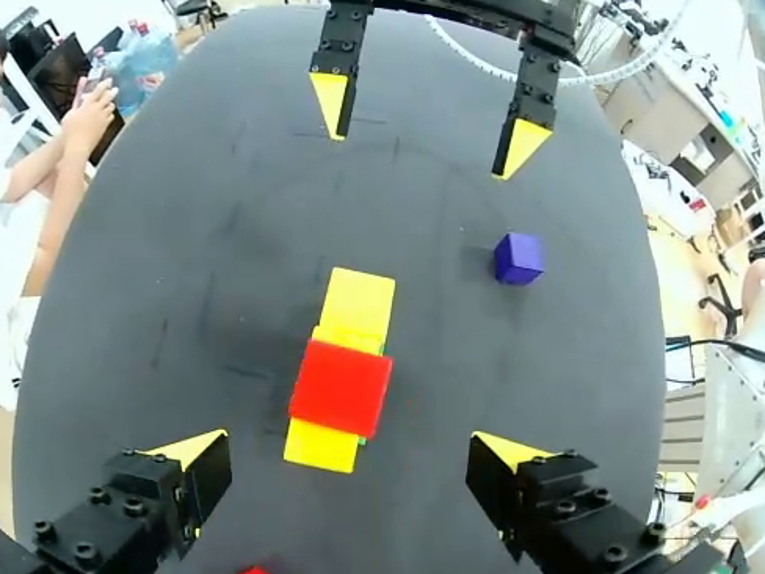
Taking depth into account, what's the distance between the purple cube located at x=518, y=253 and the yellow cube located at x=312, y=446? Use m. 0.202 m
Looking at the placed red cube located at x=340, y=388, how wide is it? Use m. 0.031 m
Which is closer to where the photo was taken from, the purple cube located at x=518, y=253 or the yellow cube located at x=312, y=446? the yellow cube
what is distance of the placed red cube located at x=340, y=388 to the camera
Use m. 0.114 m
